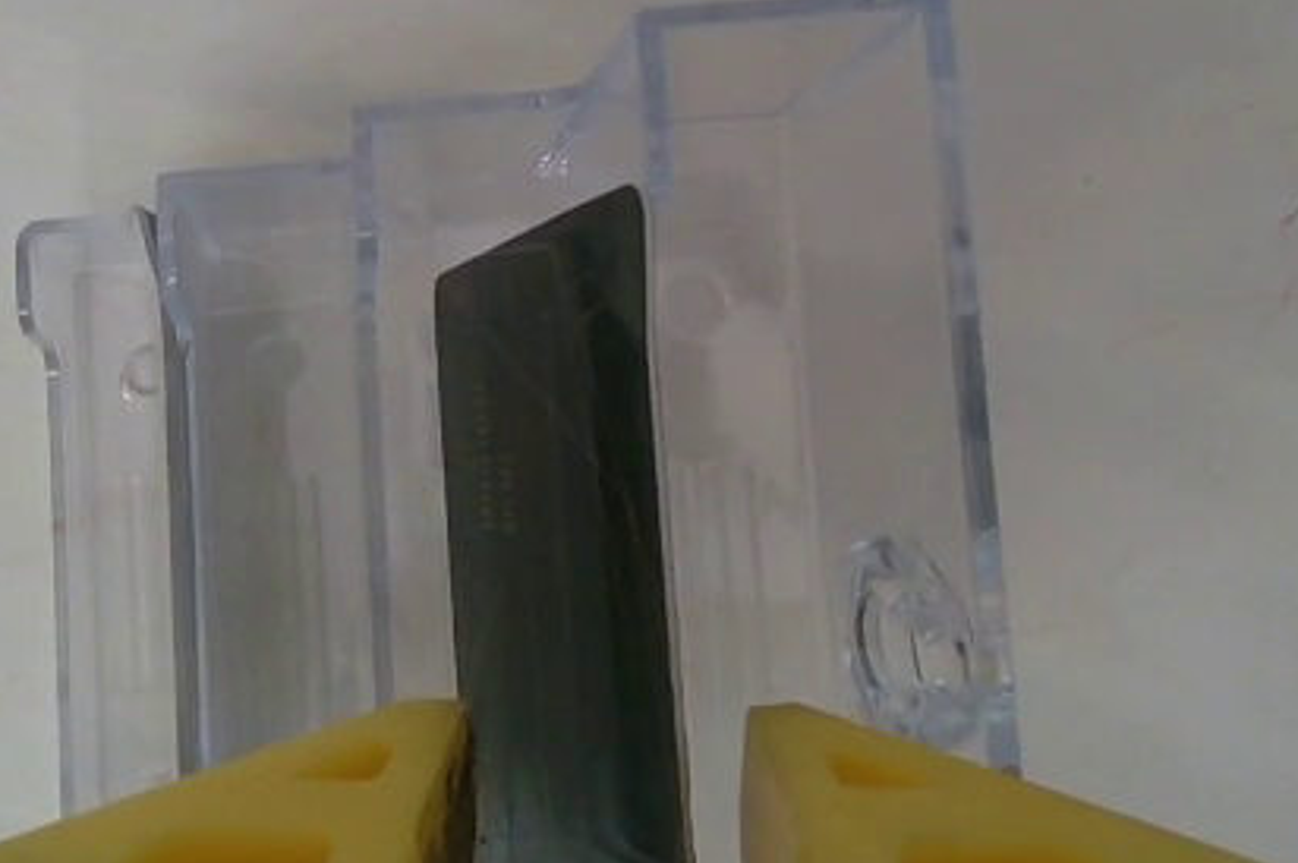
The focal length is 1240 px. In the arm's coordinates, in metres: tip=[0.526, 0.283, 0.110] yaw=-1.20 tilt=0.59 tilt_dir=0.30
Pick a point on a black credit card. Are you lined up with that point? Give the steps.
Black credit card: pixel (546, 407)
Going straight down, the gripper lands at: (610, 756)
Error right in the image ≈ -0.006 m
Error up in the image ≈ 0.027 m
Image right, in the arm's axes = (cos(yaw), sin(yaw)) = (cos(-1.20), sin(-1.20)) = (0.362, -0.932)
Image up, in the arm's axes = (-sin(yaw), cos(yaw)) = (0.932, 0.362)
Move = error right * image right + error up * image up = -0.006 * (0.362, -0.932) + 0.027 * (0.932, 0.362) = (0.023, 0.015) m
Target = tip + move = (0.526, 0.283) + (0.023, 0.015) = (0.549, 0.298) m
Distance to move = sqrt(0.023^2 + 0.015^2) = 0.027 m
Lined up (within 0.02 m)? 0.027 >= 0.02, so no
